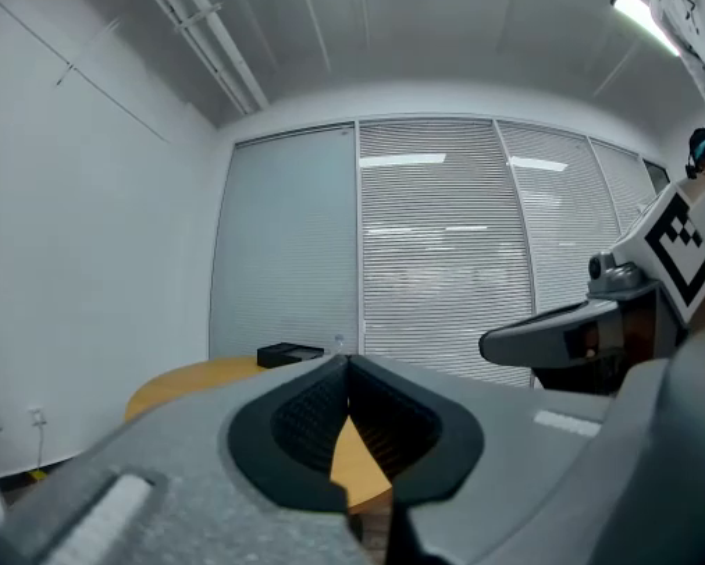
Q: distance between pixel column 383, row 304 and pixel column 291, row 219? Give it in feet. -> 2.8
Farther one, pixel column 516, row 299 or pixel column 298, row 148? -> pixel column 298, row 148
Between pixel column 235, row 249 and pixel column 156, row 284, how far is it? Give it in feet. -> 2.0
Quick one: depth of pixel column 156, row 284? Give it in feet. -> 3.6
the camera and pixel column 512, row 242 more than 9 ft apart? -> No
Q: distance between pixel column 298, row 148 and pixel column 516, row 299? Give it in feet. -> 6.3
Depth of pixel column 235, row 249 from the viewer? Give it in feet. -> 4.6
